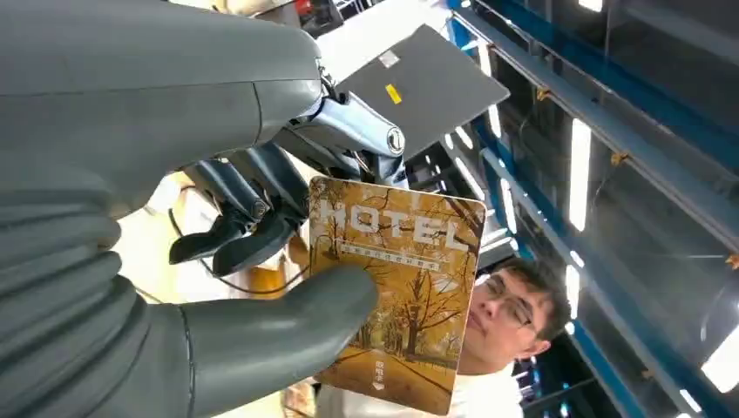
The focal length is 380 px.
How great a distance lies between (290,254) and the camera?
2.153 ft
